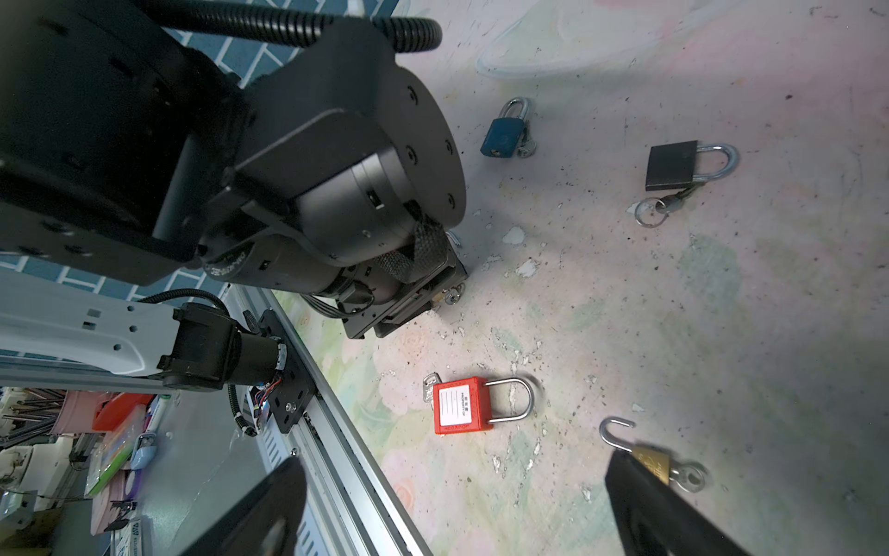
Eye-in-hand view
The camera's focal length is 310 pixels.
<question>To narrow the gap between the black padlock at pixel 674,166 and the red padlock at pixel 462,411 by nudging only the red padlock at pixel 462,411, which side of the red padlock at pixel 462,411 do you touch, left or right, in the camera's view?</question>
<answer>left</answer>
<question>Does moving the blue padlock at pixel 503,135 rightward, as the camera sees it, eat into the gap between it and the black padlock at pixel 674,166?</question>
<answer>yes</answer>
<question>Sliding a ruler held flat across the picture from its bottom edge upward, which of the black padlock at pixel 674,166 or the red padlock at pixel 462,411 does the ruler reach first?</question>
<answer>the red padlock</answer>
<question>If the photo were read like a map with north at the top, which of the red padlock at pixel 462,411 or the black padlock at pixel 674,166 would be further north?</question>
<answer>the black padlock</answer>
